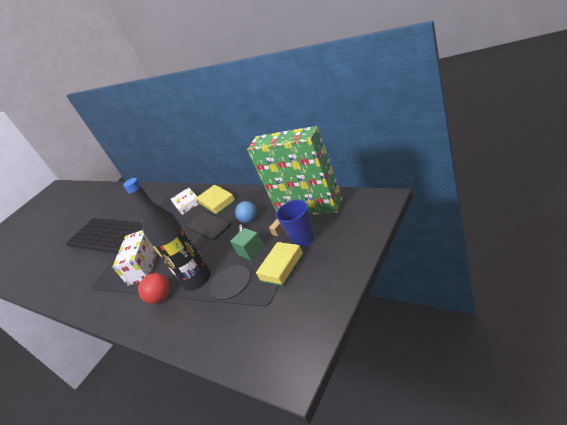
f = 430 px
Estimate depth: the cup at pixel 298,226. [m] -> I'd say 0.953 metres.
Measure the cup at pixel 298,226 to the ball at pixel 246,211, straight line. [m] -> Somewhere around 0.211 metres.
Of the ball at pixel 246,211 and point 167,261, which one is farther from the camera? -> The ball at pixel 246,211 is deeper.
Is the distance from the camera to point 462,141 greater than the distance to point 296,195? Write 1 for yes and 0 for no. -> 1
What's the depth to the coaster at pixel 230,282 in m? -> 0.988 metres or so.
